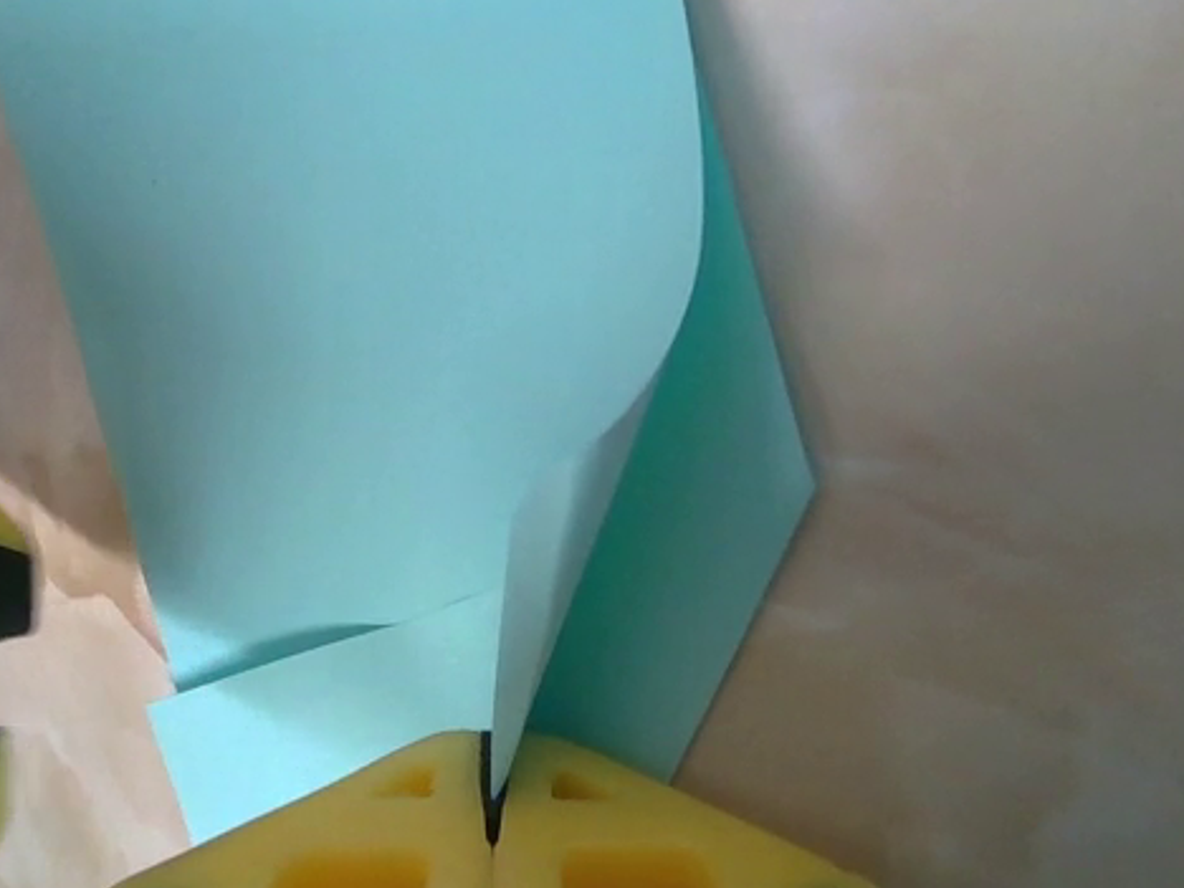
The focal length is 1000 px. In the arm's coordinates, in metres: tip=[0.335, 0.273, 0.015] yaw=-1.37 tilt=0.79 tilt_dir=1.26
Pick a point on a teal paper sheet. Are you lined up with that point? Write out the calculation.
Teal paper sheet: at (342, 61)
Where the gripper would land if lowered vertically: (528, 772)
Error right in the image ≈ -0.022 m
Error up in the image ≈ 0.071 m
Image right, in the arm's axes = (cos(yaw), sin(yaw)) = (cos(-1.37), sin(-1.37)) = (0.199, -0.980)
Image up, in the arm's axes = (-sin(yaw), cos(yaw)) = (0.980, 0.199)
Move = error right × image right + error up × image up = -0.022 × (0.199, -0.980) + 0.071 × (0.980, 0.199) = (0.065, 0.036) m
Target = tip + move = (0.335, 0.273) + (0.065, 0.036) = (0.400, 0.309) m
Distance to move = √(0.065² + 0.036²) = 0.074 m
Lined up (within 0.02 m)? 0.074 ≥ 0.02, so no
